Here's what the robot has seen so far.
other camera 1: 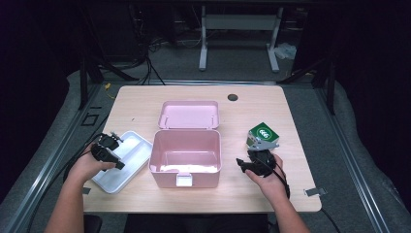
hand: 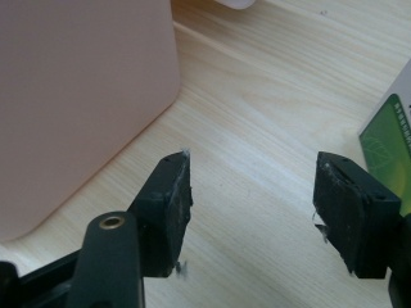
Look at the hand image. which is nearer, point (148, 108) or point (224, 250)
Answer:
Point (224, 250).
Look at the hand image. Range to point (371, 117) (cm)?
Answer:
16.1 cm.
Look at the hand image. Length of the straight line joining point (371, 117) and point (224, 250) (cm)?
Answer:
11.8 cm.
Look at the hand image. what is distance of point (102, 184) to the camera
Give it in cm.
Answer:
17.2 cm.
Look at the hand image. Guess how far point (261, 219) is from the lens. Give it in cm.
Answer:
15.6 cm.
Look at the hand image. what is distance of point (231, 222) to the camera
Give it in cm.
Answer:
15.6 cm.
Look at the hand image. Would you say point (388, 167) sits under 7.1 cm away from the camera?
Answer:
No.
